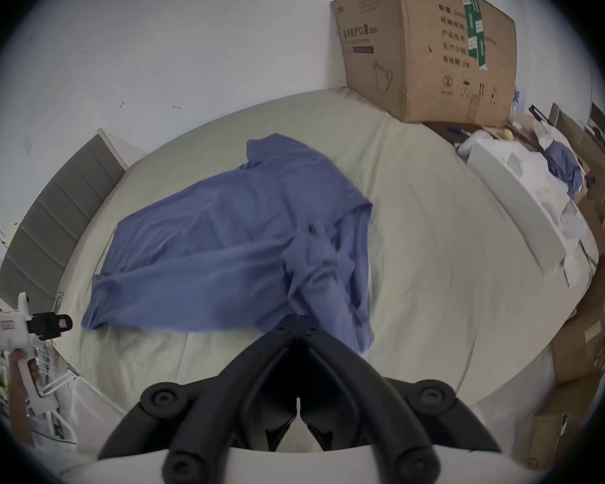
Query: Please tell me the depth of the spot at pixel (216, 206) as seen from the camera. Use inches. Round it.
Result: Approx. 12 inches.
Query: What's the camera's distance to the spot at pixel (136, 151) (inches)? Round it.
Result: Approx. 34 inches.
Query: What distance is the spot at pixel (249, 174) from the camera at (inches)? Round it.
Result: Approx. 14 inches.
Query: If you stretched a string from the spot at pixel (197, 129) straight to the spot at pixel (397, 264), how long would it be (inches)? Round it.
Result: Approx. 42 inches.
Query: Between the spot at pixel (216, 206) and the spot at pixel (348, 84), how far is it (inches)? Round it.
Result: Approx. 37 inches.
